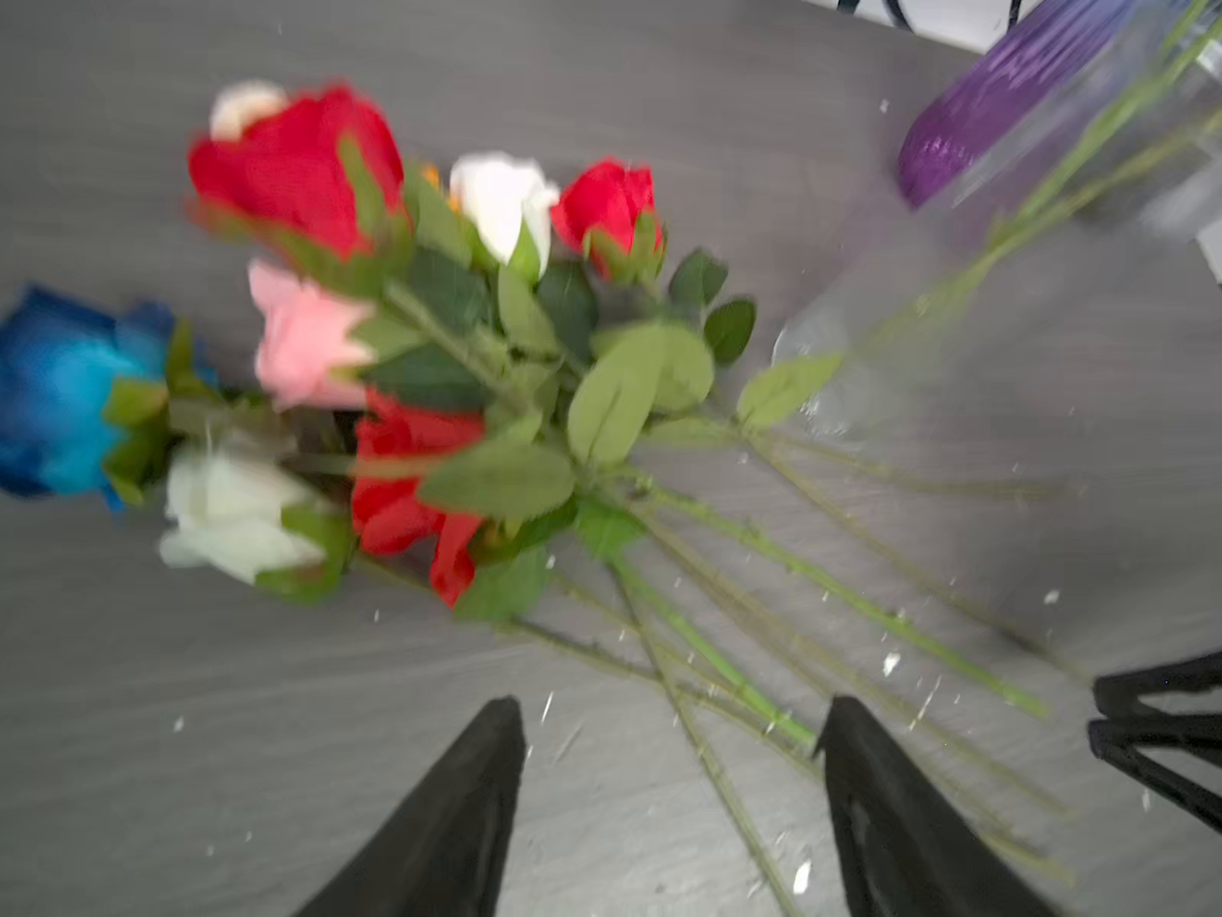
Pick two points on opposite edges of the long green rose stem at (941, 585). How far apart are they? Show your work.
Actual span: about 22.8 cm
Edges: (756, 453), (1059, 670)
Span in the image = sqrt((1059 - 756)^2 + (670 - 453)^2) = 373 px
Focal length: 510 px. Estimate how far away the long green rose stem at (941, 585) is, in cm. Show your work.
Depth = focal length * actual span / span in the image = 510 * 22.8 / 373 = 31.2 cm
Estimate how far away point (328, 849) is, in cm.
19.1
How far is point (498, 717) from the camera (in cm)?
8.6
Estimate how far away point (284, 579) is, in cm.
18.8
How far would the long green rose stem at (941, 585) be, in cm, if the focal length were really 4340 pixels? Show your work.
Depth = focal length * actual span / span in the image = 4340 * 22.8 / 373 = 265.3 cm
